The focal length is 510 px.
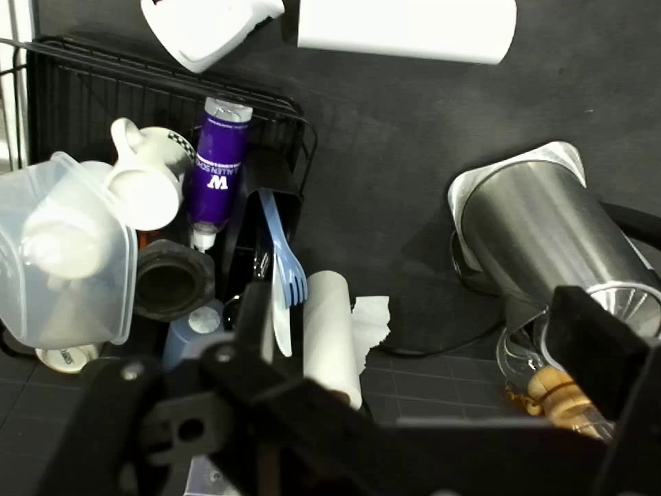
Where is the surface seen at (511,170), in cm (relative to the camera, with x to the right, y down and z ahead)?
(21.8, -9.4, 61.6)

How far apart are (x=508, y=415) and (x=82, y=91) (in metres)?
0.718

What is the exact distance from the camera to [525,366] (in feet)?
2.466

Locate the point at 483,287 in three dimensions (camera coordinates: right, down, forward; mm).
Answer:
(204, 53, 678)

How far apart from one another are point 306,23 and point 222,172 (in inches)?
6.71

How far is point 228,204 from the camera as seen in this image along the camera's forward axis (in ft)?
1.801

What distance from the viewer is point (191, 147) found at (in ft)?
1.821

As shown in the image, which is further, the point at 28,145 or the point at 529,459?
the point at 28,145

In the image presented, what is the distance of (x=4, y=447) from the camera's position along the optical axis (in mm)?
561

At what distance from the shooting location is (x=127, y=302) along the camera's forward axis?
51.4 centimetres

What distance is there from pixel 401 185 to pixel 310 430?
23.38 inches

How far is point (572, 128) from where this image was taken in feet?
2.054

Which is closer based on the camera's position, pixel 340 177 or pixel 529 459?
pixel 529 459

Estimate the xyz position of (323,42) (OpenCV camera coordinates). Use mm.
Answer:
(-7, -202, 496)

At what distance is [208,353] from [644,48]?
64.8 centimetres

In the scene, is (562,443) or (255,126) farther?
(255,126)

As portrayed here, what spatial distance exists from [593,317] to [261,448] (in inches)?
3.78

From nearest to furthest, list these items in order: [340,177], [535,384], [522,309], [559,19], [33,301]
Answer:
[33,301] → [522,309] → [559,19] → [340,177] → [535,384]

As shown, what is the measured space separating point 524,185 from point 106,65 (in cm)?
47.5

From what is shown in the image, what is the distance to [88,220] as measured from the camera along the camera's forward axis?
0.483 metres

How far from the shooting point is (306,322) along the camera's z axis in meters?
0.681

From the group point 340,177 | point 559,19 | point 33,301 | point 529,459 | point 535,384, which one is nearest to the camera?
point 529,459

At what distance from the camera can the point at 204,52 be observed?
0.463 meters
